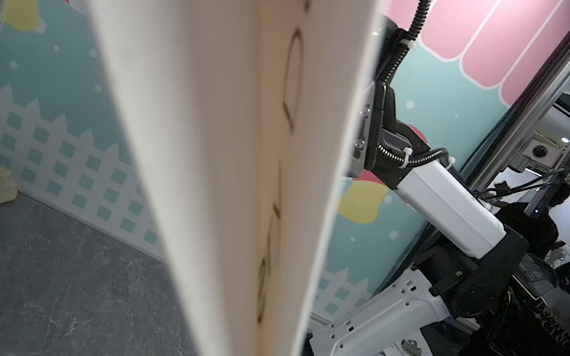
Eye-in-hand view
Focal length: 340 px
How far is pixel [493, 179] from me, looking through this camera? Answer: about 74.8 centimeters
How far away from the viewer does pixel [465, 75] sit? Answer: about 69.7 centimeters
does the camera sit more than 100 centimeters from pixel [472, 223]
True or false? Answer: false
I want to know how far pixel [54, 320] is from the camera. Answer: about 47.7 centimeters
